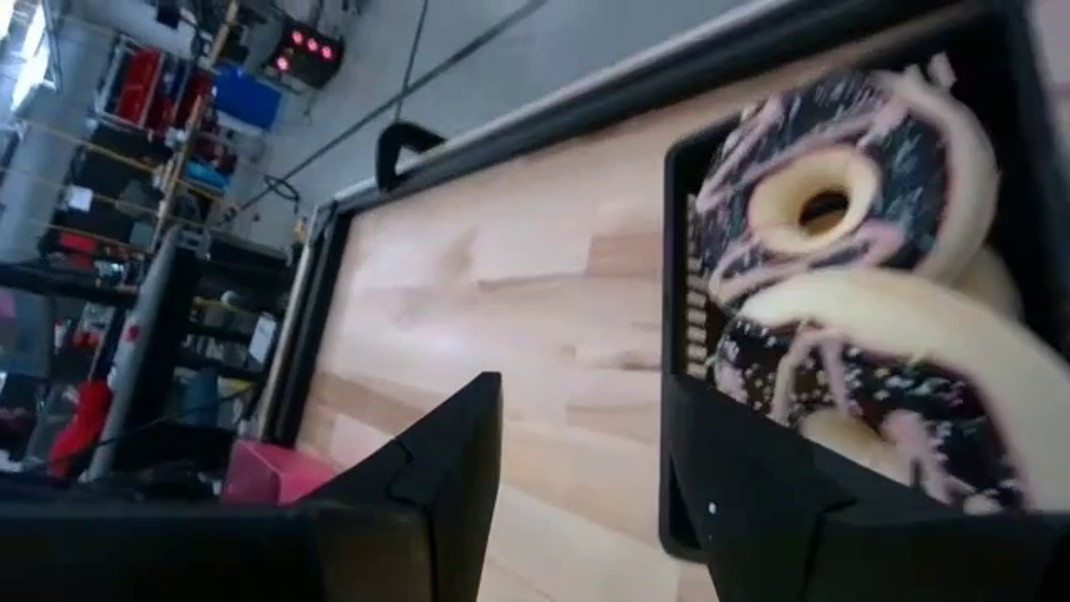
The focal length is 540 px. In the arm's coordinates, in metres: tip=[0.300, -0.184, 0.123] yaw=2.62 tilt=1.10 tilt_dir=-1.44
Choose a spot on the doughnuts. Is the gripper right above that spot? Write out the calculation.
Doughnuts: at (836, 184)
Spot straight below the gripper: (866, 463)
Offset right in the image ≈ 0.033 m (as if seen from straight overhead; perspective puts the point's pixel left of the landing spot)
Offset up in the image ≈ 0.069 m
Image right, in the arm's axes = (cos(yaw), sin(yaw)) = (cos(2.62), sin(2.62)) = (-0.867, 0.498)
Image up, in the arm's axes = (-sin(yaw), cos(yaw)) = (-0.498, -0.867)
Move = offset right · image right + offset up · image up = 0.033 · (-0.867, 0.498) + 0.069 · (-0.498, -0.867) = (-0.063, -0.043) m
Goal = tip + move = (0.300, -0.184) + (-0.063, -0.043) = (0.237, -0.227) m
Distance to move = √((-0.063)² + (-0.043)²) = 0.076 m
Lined up (within 0.02 m)? 0.076 ≥ 0.02, so no
